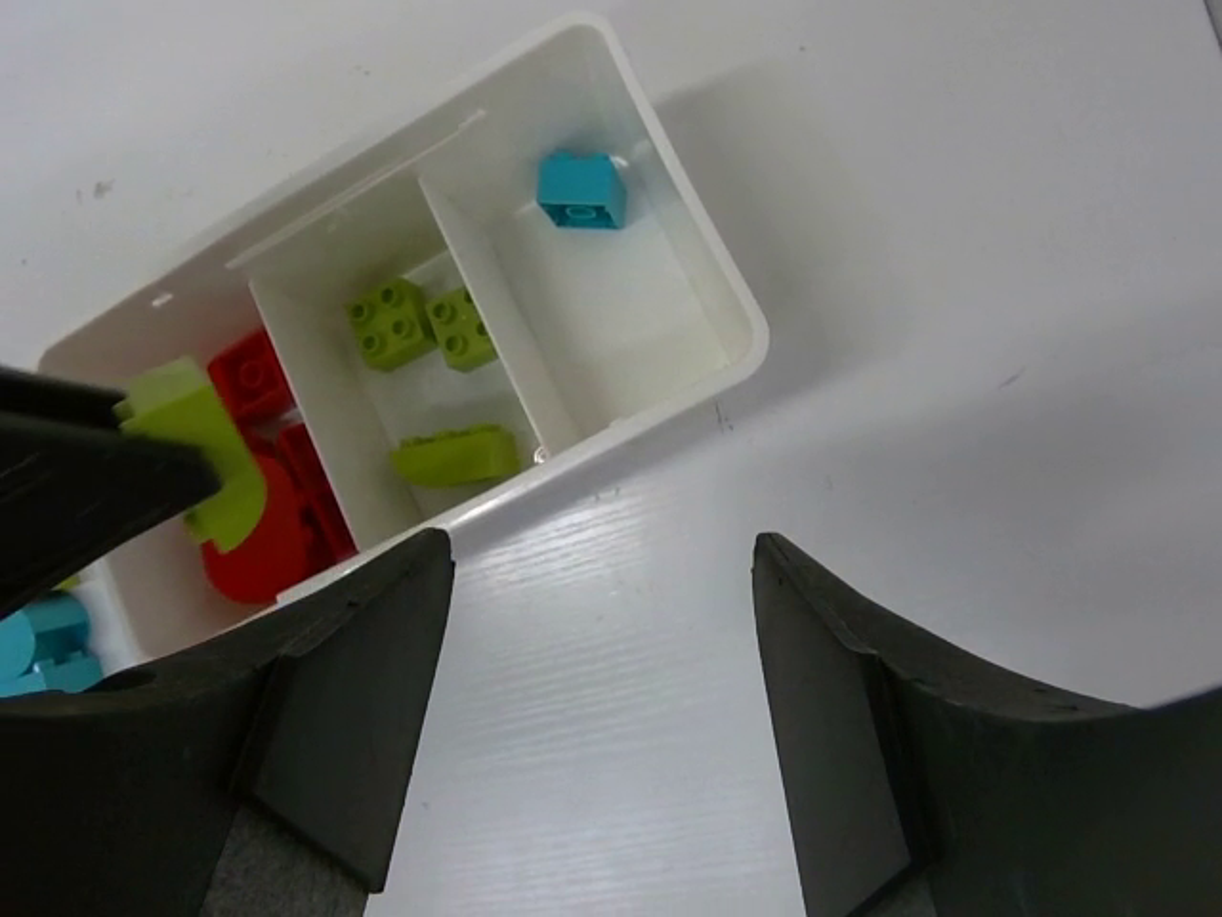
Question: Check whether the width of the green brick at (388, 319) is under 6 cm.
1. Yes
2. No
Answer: 1

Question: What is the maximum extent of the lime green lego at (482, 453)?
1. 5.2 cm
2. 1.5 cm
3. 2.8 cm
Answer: 1

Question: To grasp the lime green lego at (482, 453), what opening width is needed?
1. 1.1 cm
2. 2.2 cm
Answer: 2

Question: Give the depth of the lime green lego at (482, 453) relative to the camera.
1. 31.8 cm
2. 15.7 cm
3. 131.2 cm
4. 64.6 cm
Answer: 1

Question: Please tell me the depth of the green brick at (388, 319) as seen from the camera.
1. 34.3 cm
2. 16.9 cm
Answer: 1

